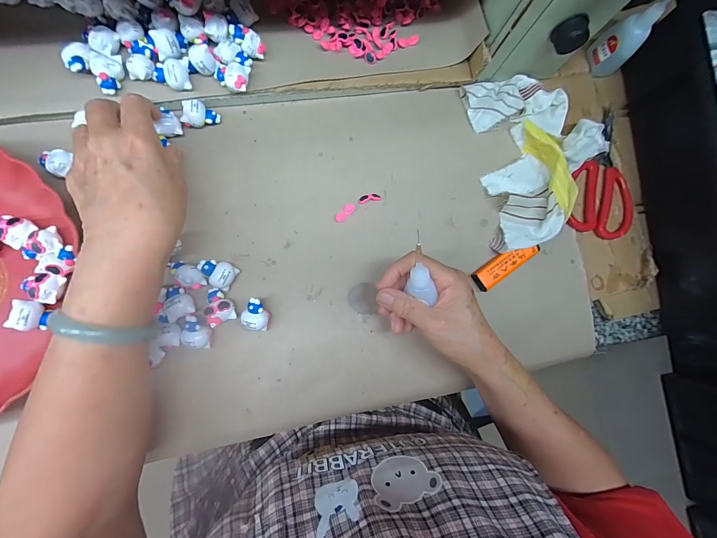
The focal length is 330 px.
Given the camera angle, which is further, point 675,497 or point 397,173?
point 675,497

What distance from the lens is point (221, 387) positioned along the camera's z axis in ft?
1.033

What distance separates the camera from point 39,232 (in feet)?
0.959

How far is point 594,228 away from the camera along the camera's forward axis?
38.1cm

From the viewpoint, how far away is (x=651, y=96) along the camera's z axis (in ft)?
1.270

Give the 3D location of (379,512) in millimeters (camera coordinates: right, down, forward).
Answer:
(13, 159, 213)

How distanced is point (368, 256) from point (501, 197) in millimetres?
160

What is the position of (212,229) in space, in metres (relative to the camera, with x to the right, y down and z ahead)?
(-0.147, -0.039, 0.328)

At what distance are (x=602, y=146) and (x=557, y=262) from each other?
144 mm

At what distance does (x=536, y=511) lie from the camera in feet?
0.732

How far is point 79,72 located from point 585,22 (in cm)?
47.6

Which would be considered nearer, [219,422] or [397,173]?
[219,422]

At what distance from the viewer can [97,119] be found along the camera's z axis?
0.245m

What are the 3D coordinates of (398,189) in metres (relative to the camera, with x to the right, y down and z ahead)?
(0.044, -0.088, 0.362)

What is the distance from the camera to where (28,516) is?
20.1cm

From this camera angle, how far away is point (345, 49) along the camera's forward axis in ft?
1.157

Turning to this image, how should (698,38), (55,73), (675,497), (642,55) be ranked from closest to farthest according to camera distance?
(55,73)
(698,38)
(642,55)
(675,497)

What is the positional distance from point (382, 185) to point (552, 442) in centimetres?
30.6

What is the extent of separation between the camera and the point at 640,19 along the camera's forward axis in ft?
1.190

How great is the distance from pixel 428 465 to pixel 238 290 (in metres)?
0.229

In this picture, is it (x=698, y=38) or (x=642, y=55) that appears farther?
(x=642, y=55)

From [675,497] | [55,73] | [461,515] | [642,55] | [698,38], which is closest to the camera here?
[461,515]

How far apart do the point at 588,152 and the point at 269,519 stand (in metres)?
0.464
